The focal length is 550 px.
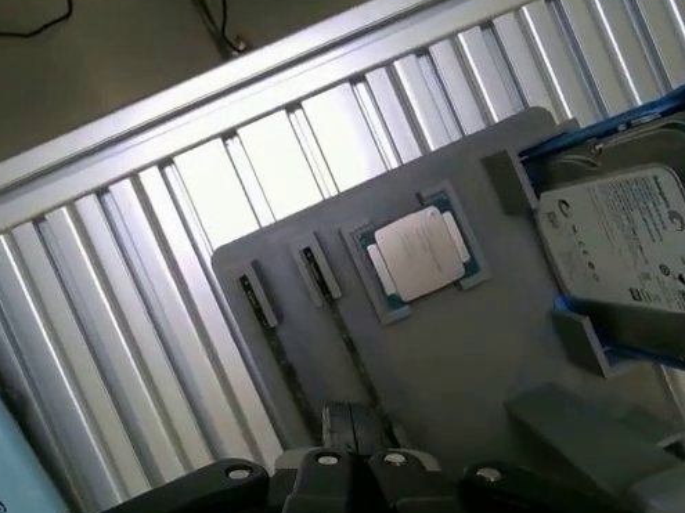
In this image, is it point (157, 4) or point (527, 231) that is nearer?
point (527, 231)

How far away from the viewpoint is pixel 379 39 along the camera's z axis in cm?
31.0

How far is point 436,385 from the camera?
0.309m

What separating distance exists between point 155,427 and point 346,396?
11.0 centimetres

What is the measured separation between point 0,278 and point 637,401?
367 mm

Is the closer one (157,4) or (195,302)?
(195,302)

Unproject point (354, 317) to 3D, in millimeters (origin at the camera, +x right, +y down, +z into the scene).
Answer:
(7, 34, 304)

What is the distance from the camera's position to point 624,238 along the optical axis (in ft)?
0.756

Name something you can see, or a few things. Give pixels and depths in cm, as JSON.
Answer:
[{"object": "tray", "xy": [476, 368], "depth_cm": 31.0}, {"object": "processor chip", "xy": [422, 252], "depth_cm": 29.3}]

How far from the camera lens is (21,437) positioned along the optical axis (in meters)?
0.269

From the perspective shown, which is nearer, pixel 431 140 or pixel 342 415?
pixel 342 415

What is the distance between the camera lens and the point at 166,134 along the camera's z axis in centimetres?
30.2

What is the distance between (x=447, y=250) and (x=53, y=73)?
3.824 ft

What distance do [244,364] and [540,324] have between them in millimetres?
168

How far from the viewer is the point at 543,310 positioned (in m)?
0.312

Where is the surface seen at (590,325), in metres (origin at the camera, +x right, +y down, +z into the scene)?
(0.122, 0.034, 0.276)

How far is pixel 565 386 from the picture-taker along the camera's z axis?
31.4cm

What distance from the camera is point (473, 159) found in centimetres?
30.7
